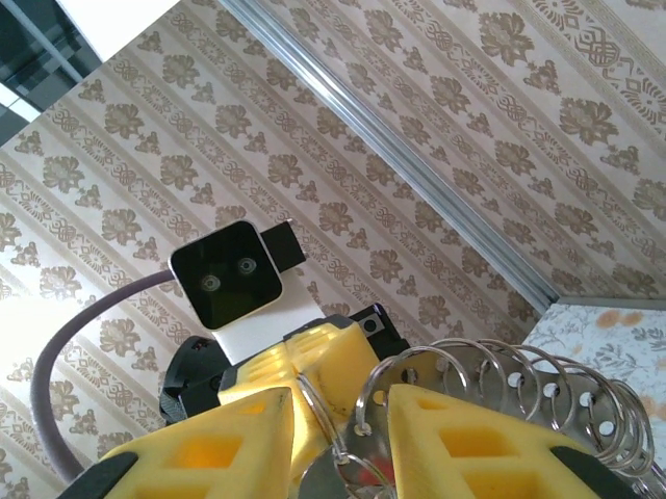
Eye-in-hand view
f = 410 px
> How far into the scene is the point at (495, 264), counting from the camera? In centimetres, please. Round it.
84 centimetres
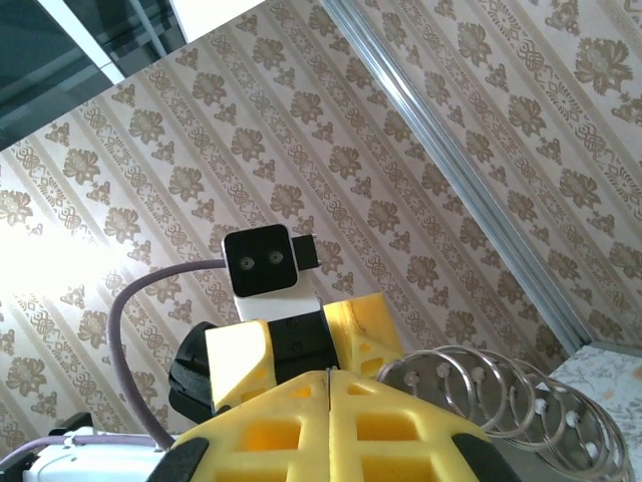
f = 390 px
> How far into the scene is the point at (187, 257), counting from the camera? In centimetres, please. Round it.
74 centimetres
